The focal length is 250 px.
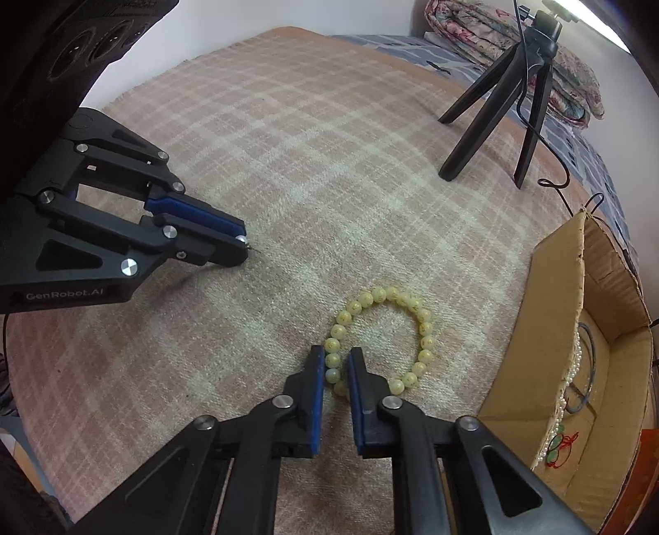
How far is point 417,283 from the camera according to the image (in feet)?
0.461

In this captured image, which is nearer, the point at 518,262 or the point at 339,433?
the point at 339,433

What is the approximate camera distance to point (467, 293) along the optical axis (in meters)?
0.142

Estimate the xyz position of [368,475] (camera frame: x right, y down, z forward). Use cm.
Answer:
(1.9, 9.4, 10.0)

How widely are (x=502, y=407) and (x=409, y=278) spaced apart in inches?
3.51

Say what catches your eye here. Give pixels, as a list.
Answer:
- cardboard box (547,329)
- yellow bead bracelet (380,338)

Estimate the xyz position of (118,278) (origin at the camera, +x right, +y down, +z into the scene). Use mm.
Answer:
(-73, -3, 64)

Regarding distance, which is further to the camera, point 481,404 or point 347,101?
point 347,101

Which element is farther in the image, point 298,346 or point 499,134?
point 499,134

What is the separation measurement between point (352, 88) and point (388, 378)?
0.299 m

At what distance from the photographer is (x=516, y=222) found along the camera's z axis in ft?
0.580

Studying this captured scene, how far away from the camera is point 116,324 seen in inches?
4.47

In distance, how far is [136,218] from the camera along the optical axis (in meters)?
0.140

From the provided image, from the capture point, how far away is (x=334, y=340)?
121mm

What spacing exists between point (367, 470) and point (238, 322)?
0.100m

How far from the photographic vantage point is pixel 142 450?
3.52 inches

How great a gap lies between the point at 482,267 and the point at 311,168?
138mm

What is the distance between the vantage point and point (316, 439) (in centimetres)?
6.8
